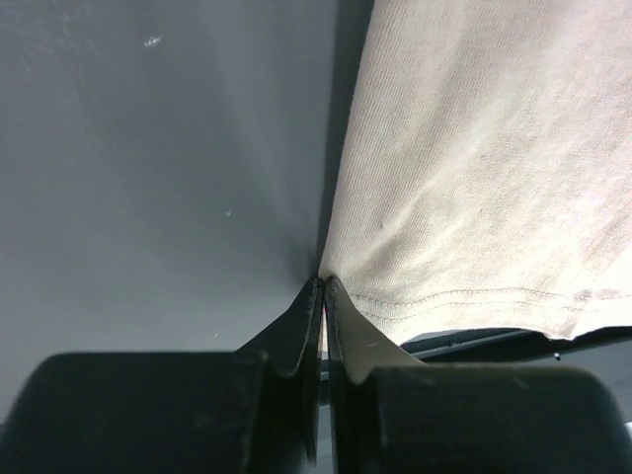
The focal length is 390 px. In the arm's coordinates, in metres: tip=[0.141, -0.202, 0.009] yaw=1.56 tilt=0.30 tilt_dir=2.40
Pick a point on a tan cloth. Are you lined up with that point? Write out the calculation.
Tan cloth: at (481, 216)
Going straight down, the gripper lands at: (323, 287)
Gap right in the picture ≈ 0.056 m
Gap up in the picture ≈ 0.029 m
Picture right, in the arm's axes = (cos(yaw), sin(yaw)) = (cos(1.56), sin(1.56)) = (0.011, 1.000)
Picture up, in the arm's axes = (-sin(yaw), cos(yaw)) = (-1.000, 0.011)
Move = gap right * picture right + gap up * picture up = 0.056 * (0.011, 1.000) + 0.029 * (-1.000, 0.011) = (-0.028, 0.056) m
New position = tip + move = (0.141, -0.202) + (-0.028, 0.056) = (0.113, -0.146) m
Length of the move = sqrt((-0.028)^2 + 0.056^2) = 0.063 m
Lined up (within 0.02 m)? 0.063 >= 0.02, so no
